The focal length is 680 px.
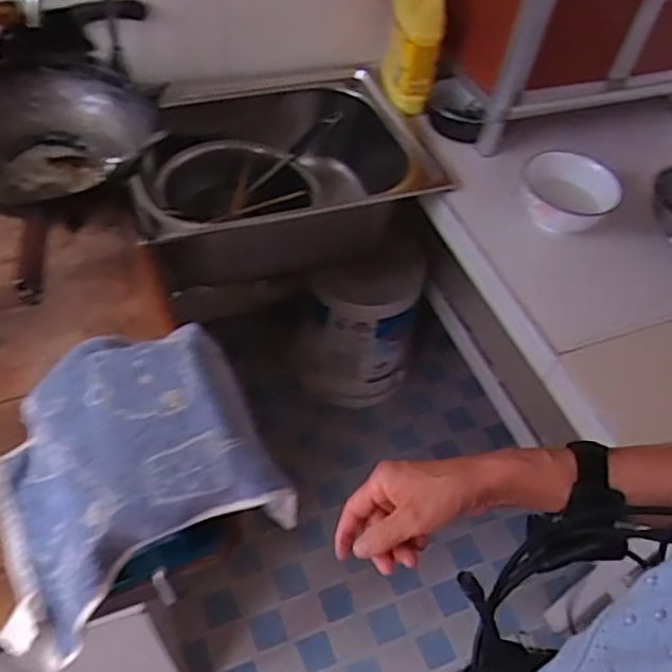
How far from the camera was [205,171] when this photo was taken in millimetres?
1273

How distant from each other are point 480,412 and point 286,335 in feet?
1.848

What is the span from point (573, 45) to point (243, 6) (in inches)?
22.63

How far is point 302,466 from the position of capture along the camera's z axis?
4.941 ft

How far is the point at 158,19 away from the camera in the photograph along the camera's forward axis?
1.134 m

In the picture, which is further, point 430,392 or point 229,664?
point 430,392

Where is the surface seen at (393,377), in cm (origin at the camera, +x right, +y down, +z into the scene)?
(13.7, 9.9, 160.3)

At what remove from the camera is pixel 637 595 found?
13.51 inches

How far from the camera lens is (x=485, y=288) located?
3.625 ft

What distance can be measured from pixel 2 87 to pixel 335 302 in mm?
687

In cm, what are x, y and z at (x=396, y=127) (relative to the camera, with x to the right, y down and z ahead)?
(11.1, -38.0, 123.1)

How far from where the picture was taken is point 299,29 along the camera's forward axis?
1.243m

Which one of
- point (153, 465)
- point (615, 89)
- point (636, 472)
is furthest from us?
point (615, 89)

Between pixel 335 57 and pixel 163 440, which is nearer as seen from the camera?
pixel 163 440

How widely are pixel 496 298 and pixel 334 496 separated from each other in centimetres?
65.0

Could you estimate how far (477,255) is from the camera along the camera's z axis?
42.63 inches

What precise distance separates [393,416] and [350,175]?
1.956 feet

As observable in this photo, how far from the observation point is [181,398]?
64.8 centimetres

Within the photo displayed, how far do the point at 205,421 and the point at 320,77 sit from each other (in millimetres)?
908

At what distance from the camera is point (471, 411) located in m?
1.631

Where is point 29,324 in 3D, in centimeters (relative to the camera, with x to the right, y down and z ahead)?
(-38.3, -1.4, 84.4)

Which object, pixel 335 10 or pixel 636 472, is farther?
pixel 335 10

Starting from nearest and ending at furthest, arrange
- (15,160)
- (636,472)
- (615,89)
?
(636,472) → (15,160) → (615,89)
